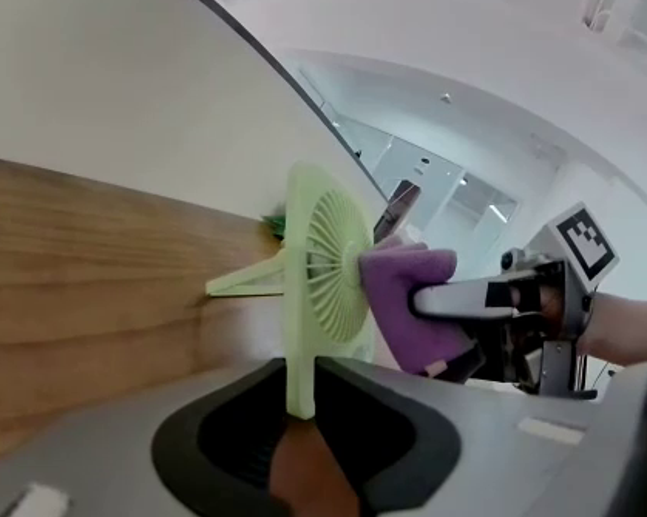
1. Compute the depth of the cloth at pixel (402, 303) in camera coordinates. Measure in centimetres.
About 18.1 centimetres.
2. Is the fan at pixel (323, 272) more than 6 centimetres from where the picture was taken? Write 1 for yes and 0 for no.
1
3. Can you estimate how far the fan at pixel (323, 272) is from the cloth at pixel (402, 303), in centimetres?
~7.6 centimetres
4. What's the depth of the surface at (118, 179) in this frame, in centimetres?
It's about 22.1 centimetres away.
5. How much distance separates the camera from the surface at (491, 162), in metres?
Maybe 2.756 metres.
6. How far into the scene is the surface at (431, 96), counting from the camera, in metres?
Around 2.757 metres.
